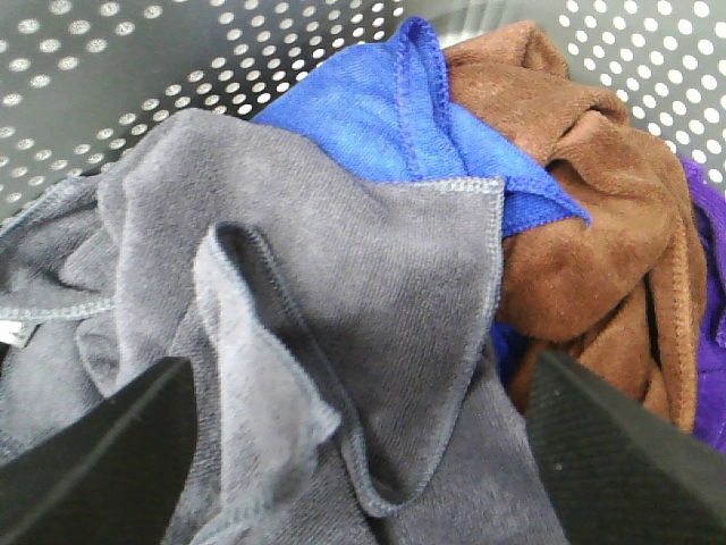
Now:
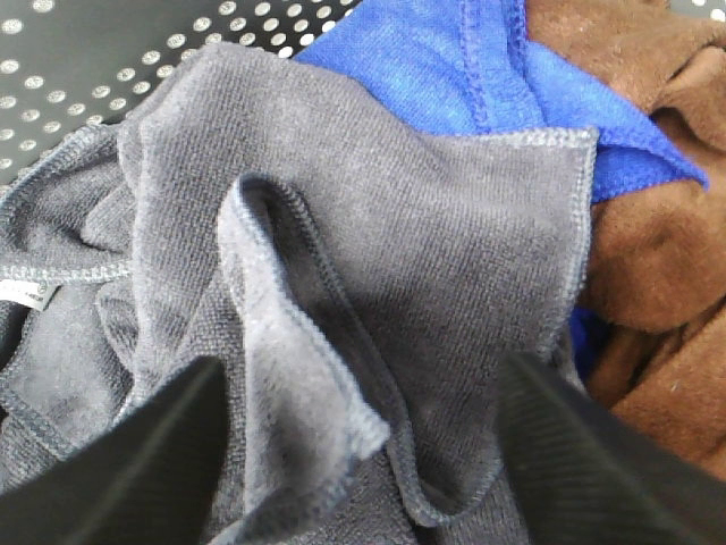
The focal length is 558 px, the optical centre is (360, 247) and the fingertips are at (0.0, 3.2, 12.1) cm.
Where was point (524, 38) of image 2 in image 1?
[448, 100]
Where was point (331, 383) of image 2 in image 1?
[295, 389]
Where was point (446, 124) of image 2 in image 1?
[385, 172]
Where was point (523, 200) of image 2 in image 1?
[449, 236]
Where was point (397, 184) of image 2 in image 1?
[345, 226]
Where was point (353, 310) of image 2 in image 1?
[311, 334]
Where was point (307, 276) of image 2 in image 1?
[271, 306]
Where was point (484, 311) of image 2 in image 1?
[420, 329]
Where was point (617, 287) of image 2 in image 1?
[529, 306]
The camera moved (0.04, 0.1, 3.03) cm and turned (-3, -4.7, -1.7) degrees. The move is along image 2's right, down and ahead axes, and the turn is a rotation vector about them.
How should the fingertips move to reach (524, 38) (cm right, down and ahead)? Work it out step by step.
In image 1: (448, 100)
Lens distortion: small
With the camera's turn undone = (448, 100) rotated by (3, 4.7, 1.7) degrees = (502, 69)
Shift in y = 69 - 38 = 31 px
Pixels from centre = 69 - 247 = -178 px
Depth = (focal length * move down - pixels from centre * move ahead) / shift = (558 * 0.1 - (-178) * 3.03) / 31 = (55.8 - (-539.34)) / 31 = 595.14 / 31 = 19.2 cm
Right of the camera = (x - centre x) * depth / focal length = (524 - 360) * 19.2 / 558 = 5.6 cm
Down from the camera = (y - centre y) * depth / focal length = (38 - 247) * 19.2 / 558 = -7.2 cm
From the fingertips = (right, down, depth) - fingertips = (5.6, -7.2, 19.2) - (0.0, 3.2, 12.1) = (5.6, -10.4, 7.1) cm
Between the fingers? no
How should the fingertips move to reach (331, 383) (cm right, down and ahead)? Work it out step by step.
In image 1: (295, 389)
Lens distortion: small
With the camera's turn undone = (295, 389) rotated by (3, 4.7, 1.7) degrees = (338, 356)
Shift in y = 356 - 383 = -27 px
Pixels from centre = 356 - 247 = 109 px
Depth = (focal length * move down - pixels from centre * move ahead) / shift = (558 * 0.1 - 109 * 3.03) / (-27) = (55.8 - 330.27) / (-27) = -274.47 / (-27) = 10.2 cm
Right of the camera = (x - centre x) * depth / focal length = (331 - 360) * 10.2 / 558 = -0.5 cm
Down from the camera = (y - centre y) * depth / focal length = (383 - 247) * 10.2 / 558 = 2.5 cm
From the fingertips = (right, down, depth) - fingertips = (-0.5, 2.5, 10.2) - (0.0, 3.2, 12.1) = (-0.5, -0.7, -1.9) cm
Between the fingers? maybe
